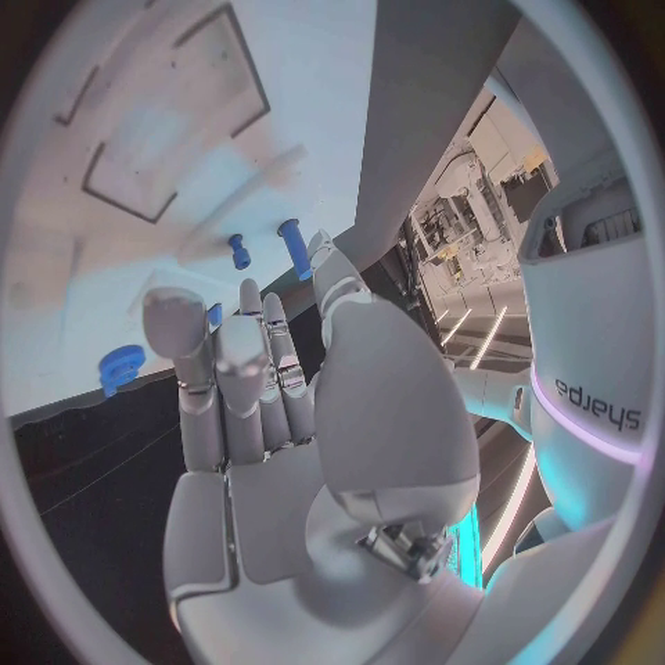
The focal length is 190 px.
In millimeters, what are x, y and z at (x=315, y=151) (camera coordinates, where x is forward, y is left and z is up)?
(105, 7, 97)

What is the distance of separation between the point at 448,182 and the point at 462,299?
214.9 centimetres

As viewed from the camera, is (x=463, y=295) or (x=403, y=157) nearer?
(x=403, y=157)

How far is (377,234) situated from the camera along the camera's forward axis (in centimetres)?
37.4

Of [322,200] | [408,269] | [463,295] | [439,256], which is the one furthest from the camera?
[463,295]

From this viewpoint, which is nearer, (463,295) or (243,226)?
(243,226)

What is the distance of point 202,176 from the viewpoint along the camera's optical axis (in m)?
0.07

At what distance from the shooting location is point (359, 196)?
0.19 meters

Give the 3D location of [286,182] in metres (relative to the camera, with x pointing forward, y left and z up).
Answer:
(0.114, 0.028, 0.084)

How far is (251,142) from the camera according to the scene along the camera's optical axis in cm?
7.3

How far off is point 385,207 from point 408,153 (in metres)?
0.11

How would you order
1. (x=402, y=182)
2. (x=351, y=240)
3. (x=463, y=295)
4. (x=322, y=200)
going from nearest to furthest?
(x=322, y=200) → (x=402, y=182) → (x=351, y=240) → (x=463, y=295)

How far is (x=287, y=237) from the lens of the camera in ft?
0.50

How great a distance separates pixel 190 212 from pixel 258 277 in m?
0.14

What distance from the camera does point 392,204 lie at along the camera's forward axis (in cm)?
27.0

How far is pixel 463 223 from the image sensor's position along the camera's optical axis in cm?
236.9

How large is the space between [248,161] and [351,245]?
0.918 ft

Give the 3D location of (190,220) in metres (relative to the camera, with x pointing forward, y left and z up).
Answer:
(0.090, 0.083, 0.054)

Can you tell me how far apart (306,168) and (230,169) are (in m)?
0.06

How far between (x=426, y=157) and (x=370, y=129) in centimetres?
13.5

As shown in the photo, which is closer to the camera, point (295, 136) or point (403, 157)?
point (295, 136)

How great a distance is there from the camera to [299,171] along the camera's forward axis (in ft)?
0.37

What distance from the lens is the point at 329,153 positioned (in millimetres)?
112
